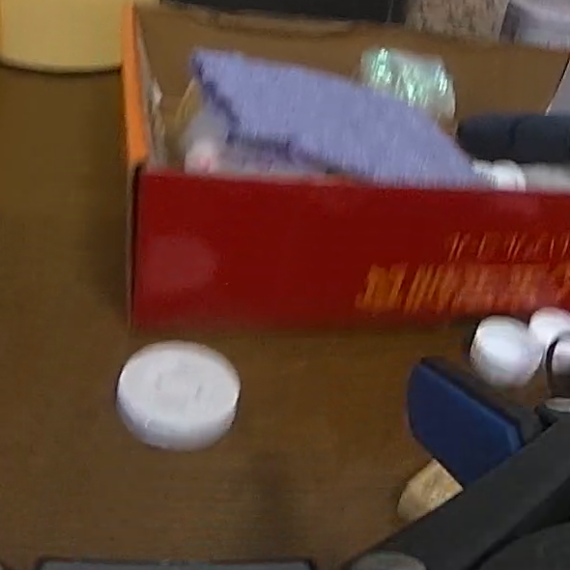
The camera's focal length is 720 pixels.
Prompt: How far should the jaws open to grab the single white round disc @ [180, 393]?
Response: 4.1 cm.

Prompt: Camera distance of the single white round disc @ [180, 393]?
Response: 23.6 cm.

